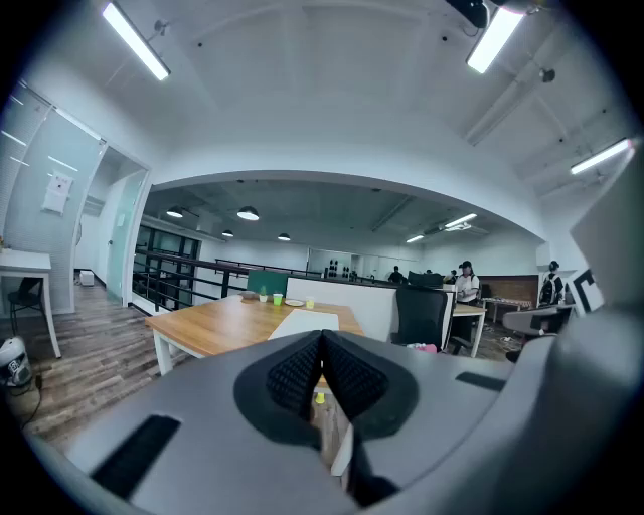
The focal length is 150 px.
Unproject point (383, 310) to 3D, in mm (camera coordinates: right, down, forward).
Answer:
(613, 524, 1364)

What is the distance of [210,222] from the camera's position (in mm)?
4986

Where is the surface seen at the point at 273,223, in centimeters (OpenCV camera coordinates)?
(-186.3, -128.8, 572.0)

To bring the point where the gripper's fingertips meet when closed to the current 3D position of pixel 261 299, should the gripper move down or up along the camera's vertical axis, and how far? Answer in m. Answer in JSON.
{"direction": "down", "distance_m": 0.289}

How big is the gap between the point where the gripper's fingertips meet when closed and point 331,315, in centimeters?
99.4

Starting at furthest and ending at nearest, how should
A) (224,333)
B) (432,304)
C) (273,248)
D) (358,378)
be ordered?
(273,248)
(432,304)
(224,333)
(358,378)

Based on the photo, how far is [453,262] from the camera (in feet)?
13.575

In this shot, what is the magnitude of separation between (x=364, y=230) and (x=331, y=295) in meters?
4.819

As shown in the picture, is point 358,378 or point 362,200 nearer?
point 358,378

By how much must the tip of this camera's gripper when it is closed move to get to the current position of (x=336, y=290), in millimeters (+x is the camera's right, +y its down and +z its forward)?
(140, 262, 1283)

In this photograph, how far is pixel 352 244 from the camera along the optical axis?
18.720 ft

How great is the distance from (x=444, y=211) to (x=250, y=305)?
536.4 centimetres

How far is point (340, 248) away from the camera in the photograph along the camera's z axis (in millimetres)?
5704

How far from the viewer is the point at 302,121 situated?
5.401ft

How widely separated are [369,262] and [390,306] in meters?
4.379

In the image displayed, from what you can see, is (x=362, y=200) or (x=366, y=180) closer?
(x=366, y=180)

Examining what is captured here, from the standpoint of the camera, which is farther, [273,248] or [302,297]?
[273,248]

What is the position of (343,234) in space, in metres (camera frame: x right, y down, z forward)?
(0.877, -0.836, 5.732)

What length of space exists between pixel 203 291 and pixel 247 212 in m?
4.715

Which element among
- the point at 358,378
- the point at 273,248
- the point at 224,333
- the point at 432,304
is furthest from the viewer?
the point at 273,248

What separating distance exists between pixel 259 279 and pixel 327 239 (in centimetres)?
444.4

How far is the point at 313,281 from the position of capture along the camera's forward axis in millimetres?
1406

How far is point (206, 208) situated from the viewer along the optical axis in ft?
15.273

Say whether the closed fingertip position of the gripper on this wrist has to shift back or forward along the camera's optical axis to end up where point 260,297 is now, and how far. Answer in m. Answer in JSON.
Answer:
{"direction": "forward", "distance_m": 1.037}

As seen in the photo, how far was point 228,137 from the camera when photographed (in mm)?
1704

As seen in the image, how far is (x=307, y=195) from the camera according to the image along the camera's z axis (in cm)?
419.0

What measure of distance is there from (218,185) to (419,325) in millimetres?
5328
